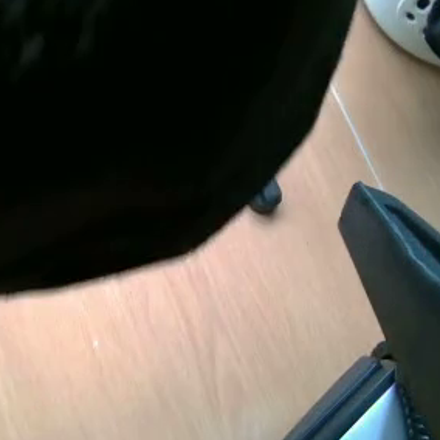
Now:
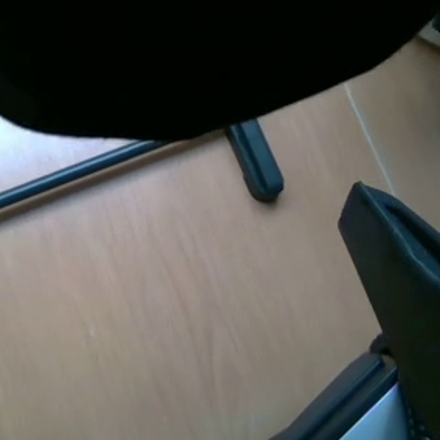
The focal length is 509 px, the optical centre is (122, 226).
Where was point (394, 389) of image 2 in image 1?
[392, 389]
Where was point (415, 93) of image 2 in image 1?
[408, 106]
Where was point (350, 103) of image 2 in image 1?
[343, 114]
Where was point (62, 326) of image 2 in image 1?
[66, 337]
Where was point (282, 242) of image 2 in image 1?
[281, 252]
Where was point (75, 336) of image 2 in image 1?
[78, 347]
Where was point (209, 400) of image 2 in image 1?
[212, 409]
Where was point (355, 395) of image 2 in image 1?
[353, 397]
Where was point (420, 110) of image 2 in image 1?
[413, 123]
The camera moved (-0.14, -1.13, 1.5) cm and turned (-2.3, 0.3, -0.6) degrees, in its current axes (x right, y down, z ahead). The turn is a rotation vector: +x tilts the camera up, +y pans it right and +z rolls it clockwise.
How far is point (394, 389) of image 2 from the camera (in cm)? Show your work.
Match in image 1: (392, 389)
Lens distortion: small
Corrected for the turn = (392, 389) rotated by (2.3, -0.3, 0.6) degrees = (384, 369)
Parallax in y = 369 - 389 = -20 px
Pixels from centre = 369 - 226 = 143 px
Depth = (focal length × move down - pixels from centre × move ahead) / parallax = (509 × (-1.13) - 143 × 1.5) / (-20) = (-575.17 - 214.5) / (-20) = -789.67 / (-20) = 39.5 cm
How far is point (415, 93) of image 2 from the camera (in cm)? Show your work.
Match in image 1: (408, 106)
Lens distortion: small
Corrected for the turn = (408, 106) rotated by (2.3, -0.3, 0.6) degrees = (409, 88)
Parallax in x = 409 - 415 = -6 px, too small to triangulate
Estimated depth ≈ 70.2 cm
